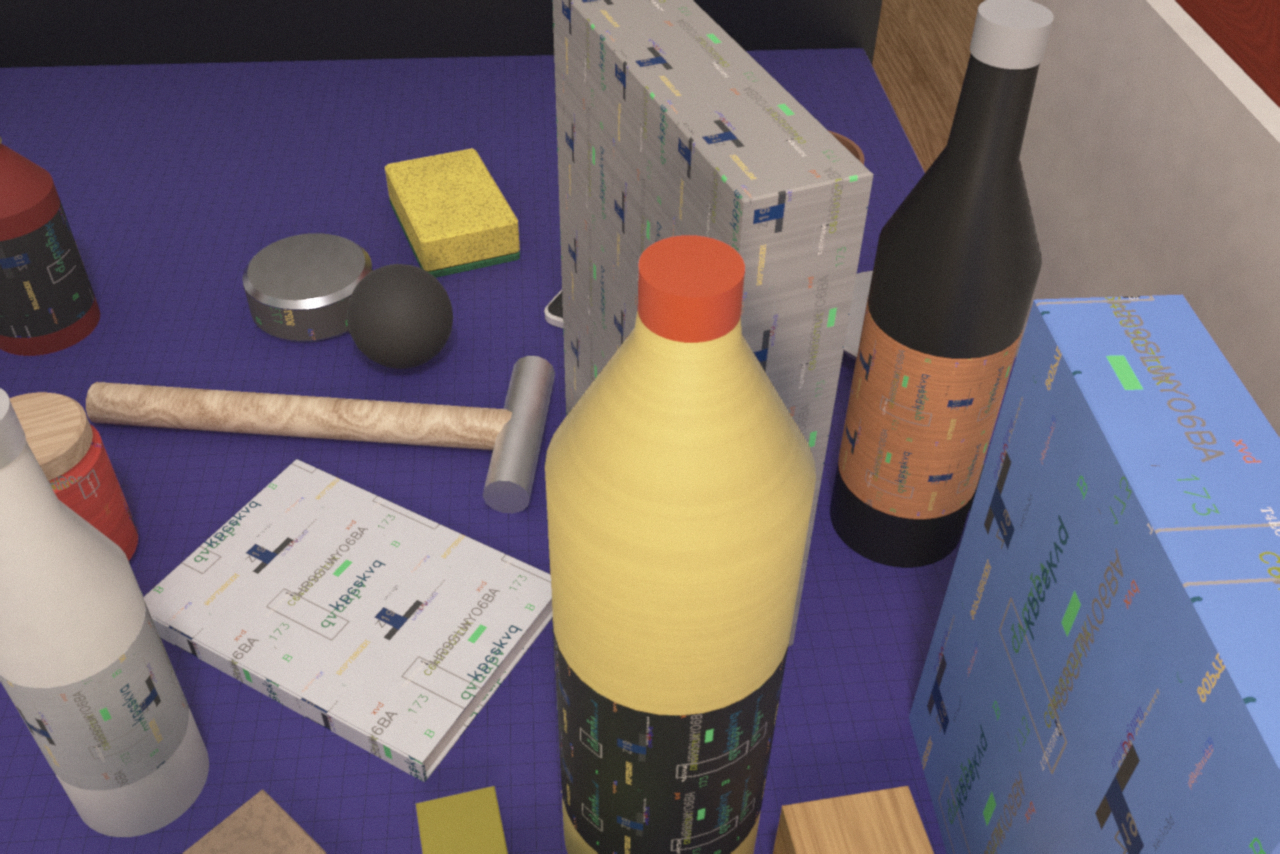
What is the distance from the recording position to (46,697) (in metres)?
0.467

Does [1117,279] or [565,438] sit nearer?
[565,438]

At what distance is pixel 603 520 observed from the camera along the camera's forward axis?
36.2 centimetres

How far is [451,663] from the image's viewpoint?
23.36 inches

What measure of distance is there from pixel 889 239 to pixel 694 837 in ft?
0.918

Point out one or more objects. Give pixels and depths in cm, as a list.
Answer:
- hammer [358, 421]: 71.3 cm
- bottle [945, 312]: 54.6 cm

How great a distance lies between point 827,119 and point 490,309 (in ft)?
1.252

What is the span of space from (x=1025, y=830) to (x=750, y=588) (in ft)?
0.536

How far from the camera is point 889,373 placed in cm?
58.5

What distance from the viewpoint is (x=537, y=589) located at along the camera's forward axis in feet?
2.062

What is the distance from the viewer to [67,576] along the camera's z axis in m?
0.445

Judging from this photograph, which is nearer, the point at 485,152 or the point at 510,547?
the point at 510,547

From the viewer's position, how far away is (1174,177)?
81.9 cm

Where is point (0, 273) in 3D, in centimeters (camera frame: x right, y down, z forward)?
(-39.4, -9.5, 74.0)

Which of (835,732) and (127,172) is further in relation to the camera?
(127,172)

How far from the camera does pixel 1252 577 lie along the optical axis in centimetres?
32.6

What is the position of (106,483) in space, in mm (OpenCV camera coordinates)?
(-275, 29, 620)

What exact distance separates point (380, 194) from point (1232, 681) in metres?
0.764
